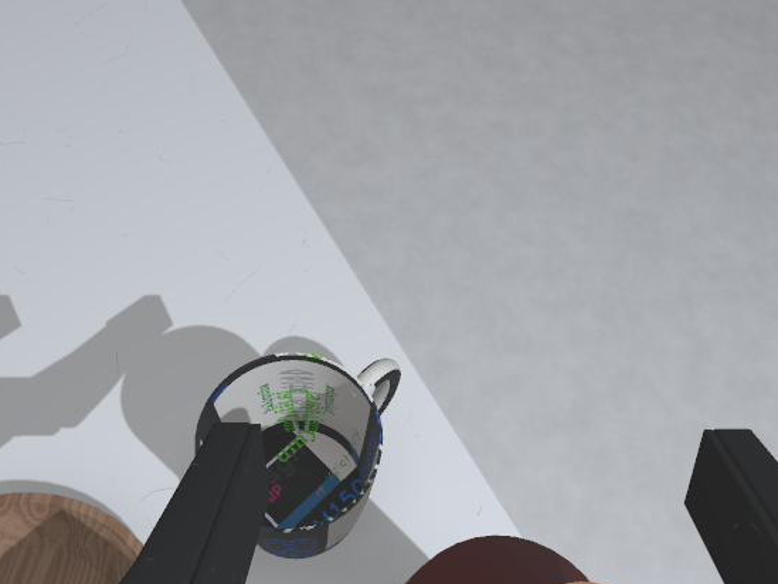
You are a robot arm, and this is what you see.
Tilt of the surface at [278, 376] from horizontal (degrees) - 90 degrees
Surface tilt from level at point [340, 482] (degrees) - 0 degrees
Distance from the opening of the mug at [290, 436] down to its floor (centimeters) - 9.4 centimetres
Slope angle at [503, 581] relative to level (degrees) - 64 degrees
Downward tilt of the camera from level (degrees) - 60 degrees
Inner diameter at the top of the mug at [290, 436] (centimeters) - 7.1 centimetres
